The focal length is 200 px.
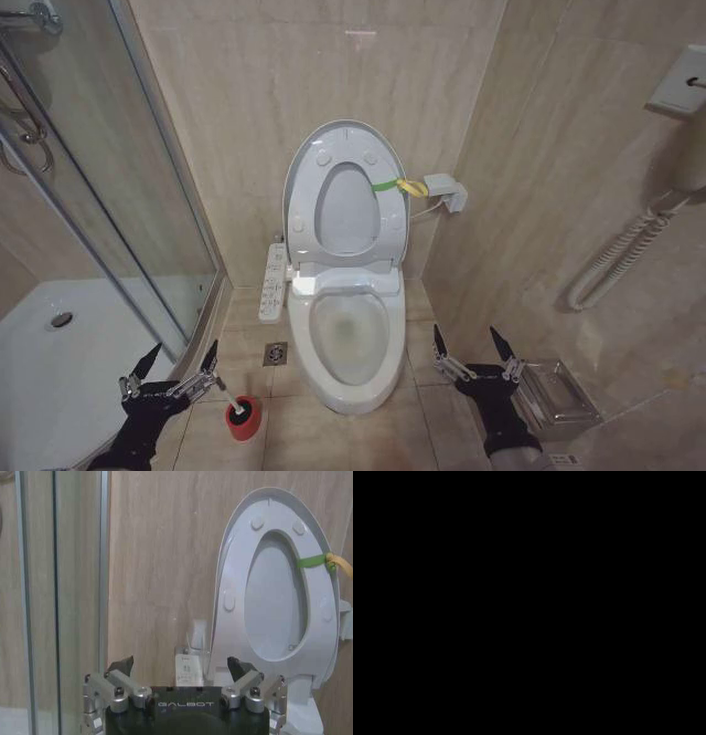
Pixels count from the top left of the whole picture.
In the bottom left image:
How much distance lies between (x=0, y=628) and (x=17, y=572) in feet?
0.694

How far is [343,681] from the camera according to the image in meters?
0.904

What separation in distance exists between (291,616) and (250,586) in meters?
0.157

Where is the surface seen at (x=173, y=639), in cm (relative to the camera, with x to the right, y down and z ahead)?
(-1.3, 13.0, 96.5)

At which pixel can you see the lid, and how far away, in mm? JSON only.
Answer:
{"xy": [277, 597], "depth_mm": 659}

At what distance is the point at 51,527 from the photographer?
1.727 ft

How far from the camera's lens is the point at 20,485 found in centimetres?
48.0

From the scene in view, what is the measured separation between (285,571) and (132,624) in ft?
2.105

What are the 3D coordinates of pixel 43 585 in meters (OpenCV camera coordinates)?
(-0.344, -0.035, 0.517)

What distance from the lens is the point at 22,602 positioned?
48.3 cm

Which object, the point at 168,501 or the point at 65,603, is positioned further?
the point at 168,501

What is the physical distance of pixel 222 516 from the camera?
2.883ft

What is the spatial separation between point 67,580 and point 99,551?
0.262 m

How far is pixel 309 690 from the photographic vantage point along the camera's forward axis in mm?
644

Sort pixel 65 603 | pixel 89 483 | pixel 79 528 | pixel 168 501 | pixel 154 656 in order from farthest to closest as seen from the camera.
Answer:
pixel 154 656
pixel 168 501
pixel 89 483
pixel 79 528
pixel 65 603

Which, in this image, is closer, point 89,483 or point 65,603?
point 65,603

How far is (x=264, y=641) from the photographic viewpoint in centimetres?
67.6

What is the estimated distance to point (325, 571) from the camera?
0.611 meters
